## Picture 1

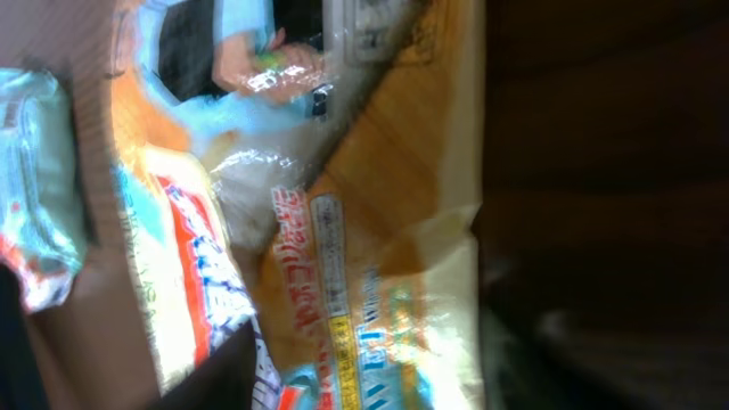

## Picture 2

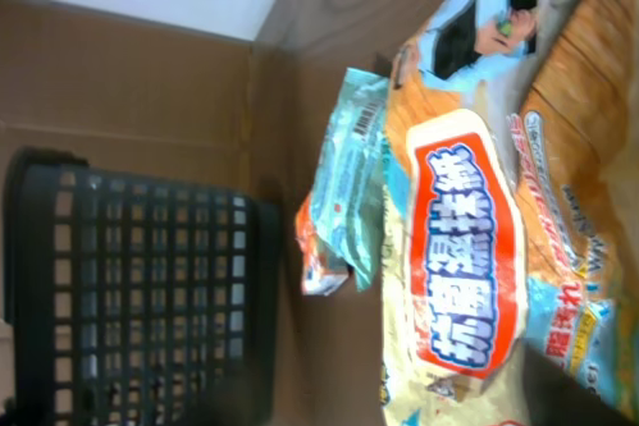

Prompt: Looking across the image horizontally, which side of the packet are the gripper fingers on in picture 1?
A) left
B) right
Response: B

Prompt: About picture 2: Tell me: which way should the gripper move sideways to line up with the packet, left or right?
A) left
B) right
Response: B

